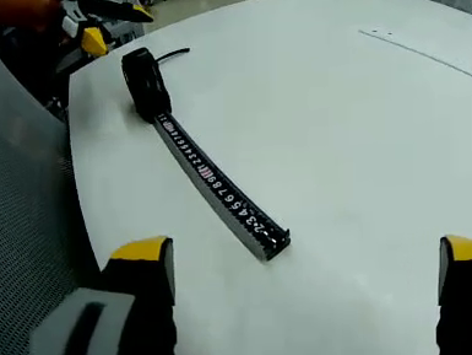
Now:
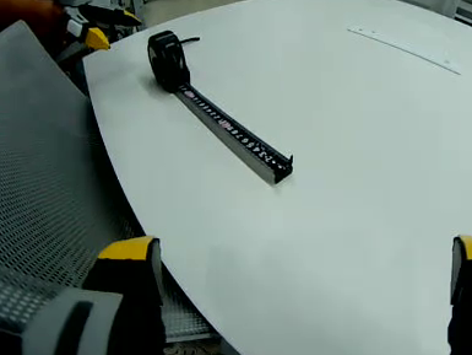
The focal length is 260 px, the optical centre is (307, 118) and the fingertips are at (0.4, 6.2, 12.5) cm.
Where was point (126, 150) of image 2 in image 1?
[98, 186]
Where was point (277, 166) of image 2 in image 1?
[270, 239]
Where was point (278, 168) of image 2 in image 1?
[270, 242]
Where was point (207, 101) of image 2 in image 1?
[187, 137]
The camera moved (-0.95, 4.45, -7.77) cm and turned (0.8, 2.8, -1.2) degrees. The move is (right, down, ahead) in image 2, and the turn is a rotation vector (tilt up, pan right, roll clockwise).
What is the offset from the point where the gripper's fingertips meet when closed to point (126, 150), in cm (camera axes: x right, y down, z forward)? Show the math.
Match in image 1: (98, 186)
Lens distortion: too large to triangulate
Depth by eye ≈ 26.5 cm
Right of the camera ≈ -22.4 cm
Down from the camera ≈ 4.0 cm
Offset = (right, down, depth) - fingertips = (-22.4, 4.0, 26.5) - (0.4, 6.2, 12.5) = (-22.8, -2.2, 14.0) cm
Would closing now pinch that exact spot? no
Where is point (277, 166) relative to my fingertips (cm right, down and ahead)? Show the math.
Match in image 1: (270, 239)
Lens distortion: too large to triangulate
Depth by eye ≈ 25.2 cm
Right of the camera = (x - centre x) × depth / focal length = (277 - 307) × 25.2 / 260 = -2.9 cm
Down from the camera = (y - centre y) × depth / focal length = (166 - 118) × 25.2 / 260 = 4.7 cm
Offset = (right, down, depth) - fingertips = (-2.9, 4.7, 25.2) - (0.4, 6.2, 12.5) = (-3.3, -1.5, 12.7) cm
Would closing now pinch that exact spot? no
